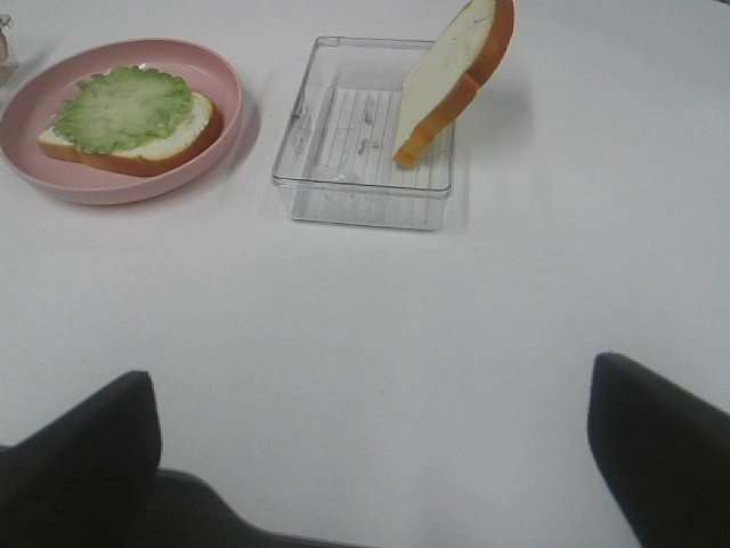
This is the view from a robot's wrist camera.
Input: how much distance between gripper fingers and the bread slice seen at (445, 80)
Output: About 356 millimeters from the bread slice seen at (445, 80).
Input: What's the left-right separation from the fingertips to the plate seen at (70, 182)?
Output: Something like 236 millimeters left.
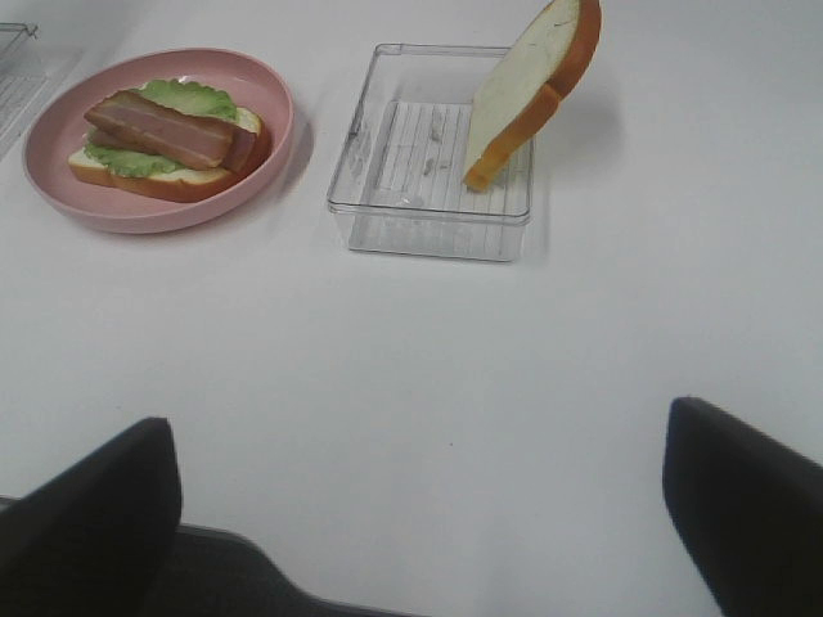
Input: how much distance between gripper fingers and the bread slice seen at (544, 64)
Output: About 350 millimeters from the bread slice seen at (544, 64).
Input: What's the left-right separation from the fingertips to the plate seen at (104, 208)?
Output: Something like 220 millimeters left.
